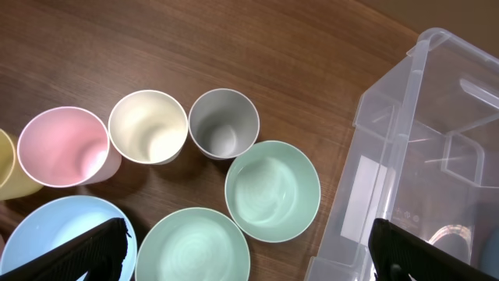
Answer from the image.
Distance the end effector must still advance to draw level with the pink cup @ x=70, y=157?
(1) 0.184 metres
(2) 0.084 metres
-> (1)
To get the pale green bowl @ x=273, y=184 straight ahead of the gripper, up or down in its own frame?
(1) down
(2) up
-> (1)
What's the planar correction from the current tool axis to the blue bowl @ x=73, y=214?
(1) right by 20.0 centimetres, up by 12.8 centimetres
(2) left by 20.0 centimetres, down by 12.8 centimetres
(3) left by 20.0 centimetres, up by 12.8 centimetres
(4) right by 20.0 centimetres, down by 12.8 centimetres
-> (2)
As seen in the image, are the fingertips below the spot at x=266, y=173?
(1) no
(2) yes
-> (2)
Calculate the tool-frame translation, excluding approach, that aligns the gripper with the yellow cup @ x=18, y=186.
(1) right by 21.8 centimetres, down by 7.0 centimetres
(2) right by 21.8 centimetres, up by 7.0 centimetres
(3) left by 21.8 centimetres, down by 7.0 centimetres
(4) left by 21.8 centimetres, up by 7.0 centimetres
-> (3)
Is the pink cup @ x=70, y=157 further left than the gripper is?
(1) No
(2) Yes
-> (2)
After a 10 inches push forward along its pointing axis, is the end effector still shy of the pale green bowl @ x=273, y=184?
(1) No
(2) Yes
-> (1)
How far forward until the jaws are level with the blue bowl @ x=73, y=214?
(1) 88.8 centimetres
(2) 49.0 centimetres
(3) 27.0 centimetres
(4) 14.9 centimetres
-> (4)
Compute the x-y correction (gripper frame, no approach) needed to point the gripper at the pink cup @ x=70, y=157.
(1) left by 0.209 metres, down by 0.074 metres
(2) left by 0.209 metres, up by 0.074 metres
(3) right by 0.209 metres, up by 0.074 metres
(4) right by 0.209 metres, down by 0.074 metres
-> (1)
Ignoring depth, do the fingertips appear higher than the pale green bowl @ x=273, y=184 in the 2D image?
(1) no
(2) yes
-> (1)
